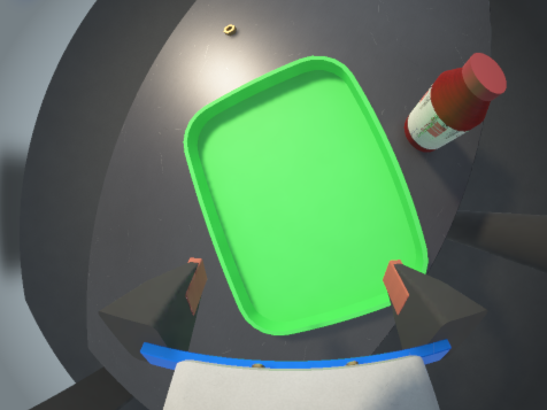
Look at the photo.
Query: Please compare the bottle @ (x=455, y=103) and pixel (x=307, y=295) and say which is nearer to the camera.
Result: the bottle @ (x=455, y=103)
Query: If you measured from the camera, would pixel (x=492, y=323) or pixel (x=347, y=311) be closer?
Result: pixel (x=347, y=311)
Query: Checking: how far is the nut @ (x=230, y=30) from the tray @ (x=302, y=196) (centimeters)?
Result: 26.3 cm
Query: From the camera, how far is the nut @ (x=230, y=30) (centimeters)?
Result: 25.9 cm
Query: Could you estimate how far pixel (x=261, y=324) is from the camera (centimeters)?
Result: 23.4 cm
